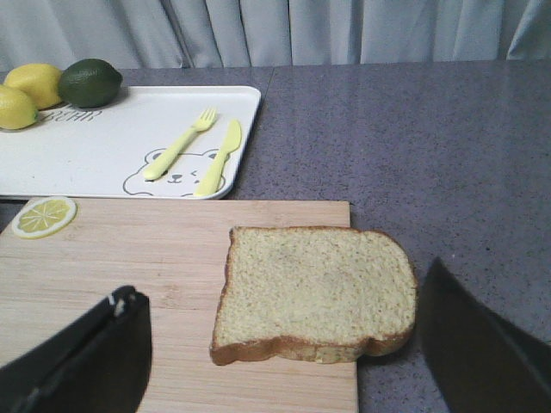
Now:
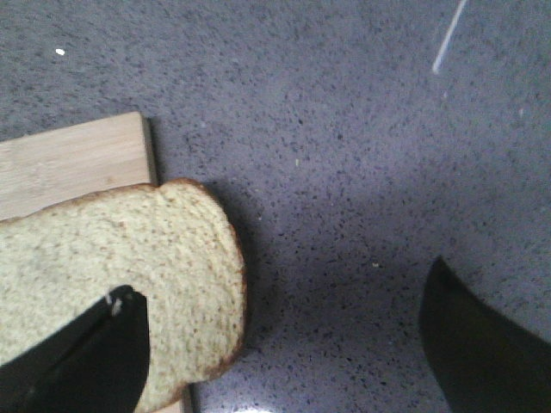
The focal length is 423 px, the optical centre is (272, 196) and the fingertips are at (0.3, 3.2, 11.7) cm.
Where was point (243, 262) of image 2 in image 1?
[417, 284]
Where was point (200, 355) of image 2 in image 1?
[381, 326]
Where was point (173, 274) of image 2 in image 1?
[368, 277]
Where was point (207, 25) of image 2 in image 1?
[393, 173]
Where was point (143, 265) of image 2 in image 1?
[348, 268]
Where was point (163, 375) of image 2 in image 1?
[354, 328]
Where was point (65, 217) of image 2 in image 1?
[302, 233]
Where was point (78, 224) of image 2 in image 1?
[310, 238]
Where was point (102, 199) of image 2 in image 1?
[326, 230]
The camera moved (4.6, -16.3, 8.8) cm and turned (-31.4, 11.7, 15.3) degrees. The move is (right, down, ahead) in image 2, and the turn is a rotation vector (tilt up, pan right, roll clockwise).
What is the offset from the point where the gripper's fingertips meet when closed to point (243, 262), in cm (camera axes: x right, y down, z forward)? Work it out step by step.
Match in image 1: (417, 284)
Lens distortion: small
Corrected for the turn = (417, 284) rotated by (31.4, -11.7, -15.3) degrees = (316, 17)
Disparity in y = 17 - 262 = -245 px
Pixels from centre = 17 - 196 = -179 px
Depth = (focal length * move down - pixels from centre * move ahead) / disparity = (423 * (-16.3) - (-179) * 8.8) / (-245) = (-6894.9 - (-1575.2)) / (-245) = -5319.7 / (-245) = 21.7 cm
Right of the camera = (x - centre x) * depth / focal length = (243 - 272) * 21.7 / 423 = -1.5 cm
Down from the camera = (y - centre y) * depth / focal length = (262 - 196) * 21.7 / 423 = 3.4 cm
From the fingertips = (right, down, depth) - fingertips = (-1.5, 3.4, 21.7) - (0.3, 3.2, 11.7) = (-1.8, 0.2, 10.0) cm
Would closing now pinch that exact spot? no
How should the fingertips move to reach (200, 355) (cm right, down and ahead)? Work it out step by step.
Match in image 1: (381, 326)
Lens distortion: small
Corrected for the turn = (381, 326) rotated by (31.4, -11.7, -15.3) degrees = (289, 69)
Disparity in y = 69 - 355 = -286 px
Pixels from centre = 69 - 196 = -127 px
Depth = (focal length * move down - pixels from centre * move ahead) / disparity = (423 * (-16.3) - (-127) * 8.8) / (-286) = (-6894.9 - (-1117.6)) / (-286) = -5777.3 / (-286) = 20.2 cm
Right of the camera = (x - centre x) * depth / focal length = (200 - 272) * 20.2 / 423 = -3.4 cm
Down from the camera = (y - centre y) * depth / focal length = (355 - 196) * 20.2 / 423 = 7.6 cm
From the fingertips = (right, down, depth) - fingertips = (-3.4, 7.6, 20.2) - (0.3, 3.2, 11.7) = (-3.7, 4.4, 8.5) cm
Would closing now pinch that exact spot? no
